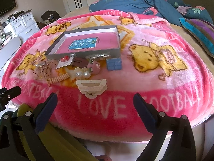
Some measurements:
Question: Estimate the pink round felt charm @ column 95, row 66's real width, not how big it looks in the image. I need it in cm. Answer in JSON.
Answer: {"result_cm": 3.9}

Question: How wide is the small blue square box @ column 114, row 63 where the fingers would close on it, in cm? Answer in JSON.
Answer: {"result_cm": 4.3}

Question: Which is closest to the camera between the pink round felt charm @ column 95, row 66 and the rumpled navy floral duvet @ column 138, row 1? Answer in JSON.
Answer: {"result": "pink round felt charm"}

